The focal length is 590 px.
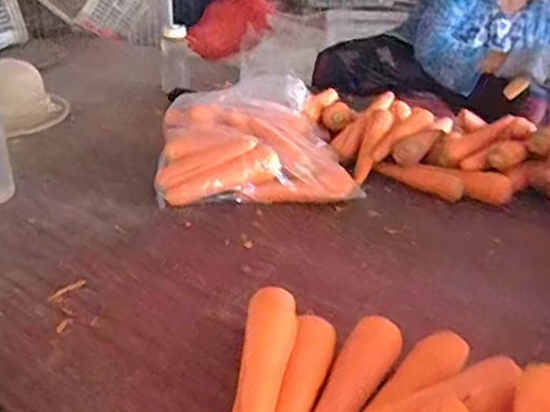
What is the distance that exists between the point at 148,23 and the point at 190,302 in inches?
71.82

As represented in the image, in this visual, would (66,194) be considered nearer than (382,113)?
Yes

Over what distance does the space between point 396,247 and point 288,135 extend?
0.877ft

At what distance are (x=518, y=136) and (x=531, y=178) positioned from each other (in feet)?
0.26

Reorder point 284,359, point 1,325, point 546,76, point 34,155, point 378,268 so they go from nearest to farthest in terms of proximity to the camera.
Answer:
1. point 284,359
2. point 1,325
3. point 378,268
4. point 34,155
5. point 546,76

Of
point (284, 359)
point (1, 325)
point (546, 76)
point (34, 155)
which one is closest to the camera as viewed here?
point (284, 359)

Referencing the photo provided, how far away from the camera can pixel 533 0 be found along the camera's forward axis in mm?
1528

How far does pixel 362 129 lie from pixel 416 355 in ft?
1.98

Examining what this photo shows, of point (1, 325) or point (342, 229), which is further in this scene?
point (342, 229)

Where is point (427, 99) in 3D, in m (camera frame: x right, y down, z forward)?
(0.450, -0.316, 1.760)

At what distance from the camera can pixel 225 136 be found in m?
1.03

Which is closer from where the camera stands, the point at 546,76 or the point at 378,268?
the point at 378,268

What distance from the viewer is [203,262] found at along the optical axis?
847mm

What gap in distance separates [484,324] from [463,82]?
2.735 ft

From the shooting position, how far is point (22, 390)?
2.059ft

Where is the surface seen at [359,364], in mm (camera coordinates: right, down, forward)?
(89, 170, 632)

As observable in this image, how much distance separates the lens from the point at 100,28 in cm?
190.9

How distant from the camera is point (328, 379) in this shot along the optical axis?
2.057ft

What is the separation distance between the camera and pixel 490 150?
1081 millimetres

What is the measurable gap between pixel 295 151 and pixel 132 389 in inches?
19.73

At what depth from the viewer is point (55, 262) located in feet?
2.73

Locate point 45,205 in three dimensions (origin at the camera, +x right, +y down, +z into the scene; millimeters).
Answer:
(-378, -1, 963)

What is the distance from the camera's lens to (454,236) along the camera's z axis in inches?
37.55
